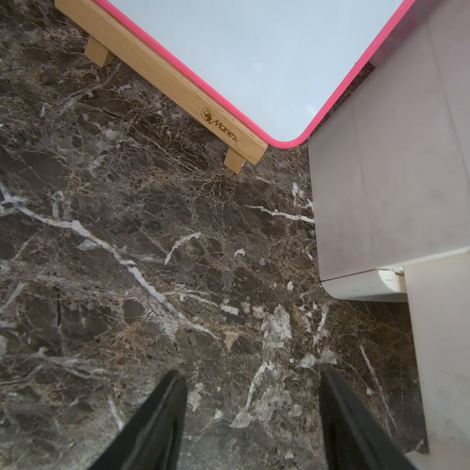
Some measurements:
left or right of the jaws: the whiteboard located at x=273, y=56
Right.
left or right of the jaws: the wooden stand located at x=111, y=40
Left.
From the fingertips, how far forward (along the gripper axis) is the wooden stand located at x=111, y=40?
~18.4cm.
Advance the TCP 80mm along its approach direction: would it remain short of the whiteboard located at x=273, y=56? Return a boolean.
True
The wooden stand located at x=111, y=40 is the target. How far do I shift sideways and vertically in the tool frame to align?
11.0cm left and 12.2cm up.
